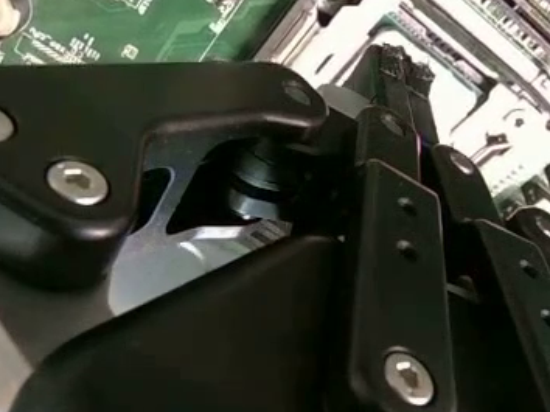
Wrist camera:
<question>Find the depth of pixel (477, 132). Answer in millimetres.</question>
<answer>192 millimetres</answer>
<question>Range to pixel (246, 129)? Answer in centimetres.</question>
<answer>11.0 centimetres</answer>
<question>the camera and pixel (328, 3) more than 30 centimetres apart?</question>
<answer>nope</answer>
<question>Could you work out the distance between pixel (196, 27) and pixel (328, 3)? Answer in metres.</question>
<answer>0.042 metres</answer>
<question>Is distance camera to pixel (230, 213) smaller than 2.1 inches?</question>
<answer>nope</answer>
